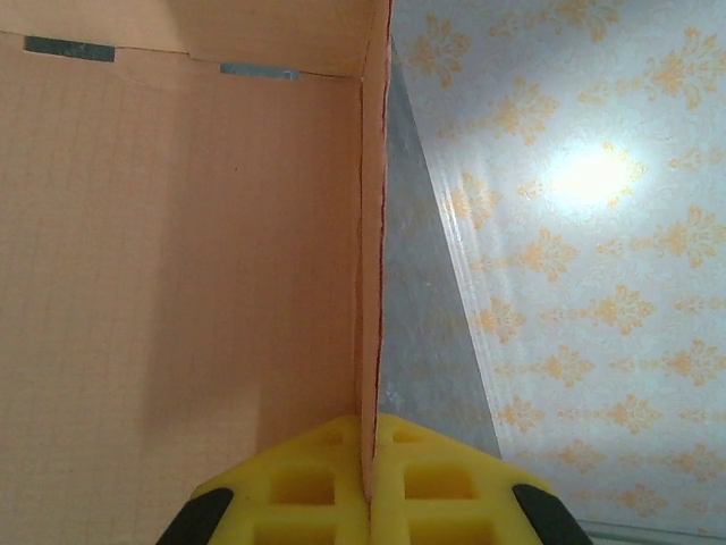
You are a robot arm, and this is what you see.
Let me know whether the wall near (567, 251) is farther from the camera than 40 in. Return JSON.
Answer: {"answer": false}
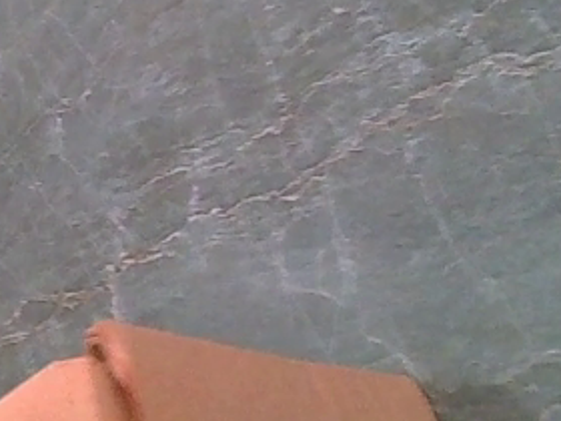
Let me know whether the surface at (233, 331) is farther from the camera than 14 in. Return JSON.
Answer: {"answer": false}
